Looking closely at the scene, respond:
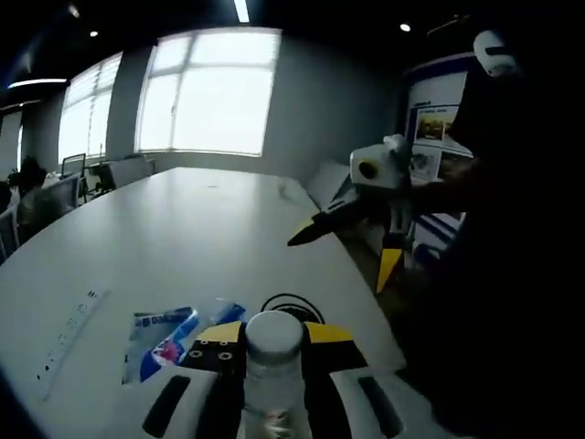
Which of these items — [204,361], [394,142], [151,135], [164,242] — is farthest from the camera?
[151,135]

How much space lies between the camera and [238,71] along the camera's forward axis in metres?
1.54

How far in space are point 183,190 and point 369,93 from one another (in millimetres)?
2022

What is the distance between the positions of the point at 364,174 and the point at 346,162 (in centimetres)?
193.7

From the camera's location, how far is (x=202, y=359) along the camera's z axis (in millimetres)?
63

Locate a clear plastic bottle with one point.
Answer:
(273, 380)

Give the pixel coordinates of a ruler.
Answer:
(68,335)

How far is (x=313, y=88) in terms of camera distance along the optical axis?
5.221ft

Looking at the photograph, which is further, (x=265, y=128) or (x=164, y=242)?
(x=265, y=128)

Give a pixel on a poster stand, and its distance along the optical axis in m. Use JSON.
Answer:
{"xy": [433, 136], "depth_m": 1.190}

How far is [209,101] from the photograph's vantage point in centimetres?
169.4

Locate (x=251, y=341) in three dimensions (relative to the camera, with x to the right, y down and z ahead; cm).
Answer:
(-1.8, 5.9, 8.9)

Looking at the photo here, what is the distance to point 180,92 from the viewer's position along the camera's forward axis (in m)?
1.60

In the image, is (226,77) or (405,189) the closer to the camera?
(405,189)

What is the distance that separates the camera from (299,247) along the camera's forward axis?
52.5 centimetres

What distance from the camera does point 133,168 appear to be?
3.974 ft

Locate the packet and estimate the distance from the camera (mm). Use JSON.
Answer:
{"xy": [165, 343], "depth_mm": 196}

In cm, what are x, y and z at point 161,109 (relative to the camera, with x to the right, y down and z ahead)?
(-154.7, -149.1, 166.7)

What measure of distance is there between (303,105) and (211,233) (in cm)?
178.1

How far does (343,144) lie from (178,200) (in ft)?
5.70

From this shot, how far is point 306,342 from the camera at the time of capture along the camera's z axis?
8.8 cm
